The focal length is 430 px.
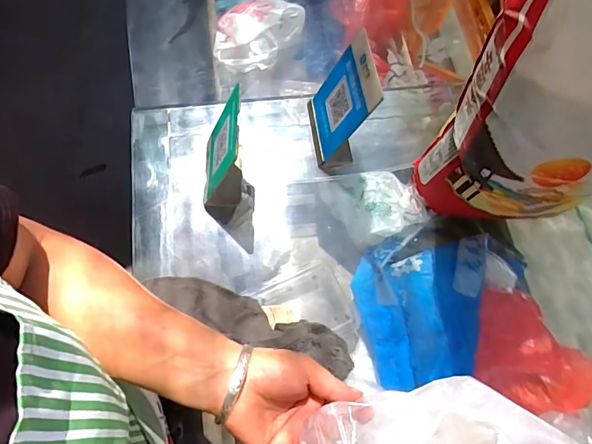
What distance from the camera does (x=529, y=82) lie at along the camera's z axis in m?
0.391

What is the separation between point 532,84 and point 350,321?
0.427m

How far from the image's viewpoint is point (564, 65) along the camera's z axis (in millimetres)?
370

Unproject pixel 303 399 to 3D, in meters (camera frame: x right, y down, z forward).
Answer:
(0.006, 0.146, 0.350)

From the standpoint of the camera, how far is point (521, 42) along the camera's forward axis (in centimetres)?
37.3

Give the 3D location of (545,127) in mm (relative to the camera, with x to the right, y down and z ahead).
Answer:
(254, -96, 435)

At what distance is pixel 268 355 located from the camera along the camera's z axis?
34.2 centimetres

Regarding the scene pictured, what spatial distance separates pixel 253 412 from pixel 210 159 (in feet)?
1.333

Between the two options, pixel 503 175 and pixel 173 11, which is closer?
pixel 503 175

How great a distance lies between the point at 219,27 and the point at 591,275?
4.641 feet

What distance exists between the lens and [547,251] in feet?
5.038

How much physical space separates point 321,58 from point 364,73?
1.463ft

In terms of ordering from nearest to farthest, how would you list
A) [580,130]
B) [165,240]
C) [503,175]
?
[580,130]
[503,175]
[165,240]

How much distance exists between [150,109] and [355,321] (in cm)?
48.0

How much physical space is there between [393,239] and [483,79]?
29.5cm

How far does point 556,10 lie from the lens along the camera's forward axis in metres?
0.326

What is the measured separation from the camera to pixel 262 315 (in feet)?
1.872

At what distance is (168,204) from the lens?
2.129 ft

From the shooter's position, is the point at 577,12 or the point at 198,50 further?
the point at 198,50

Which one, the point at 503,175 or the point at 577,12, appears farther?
the point at 503,175

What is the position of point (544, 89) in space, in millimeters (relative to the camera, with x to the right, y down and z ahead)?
(230, -122, 395)

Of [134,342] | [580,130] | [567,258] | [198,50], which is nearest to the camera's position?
[134,342]

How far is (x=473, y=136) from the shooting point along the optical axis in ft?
1.659
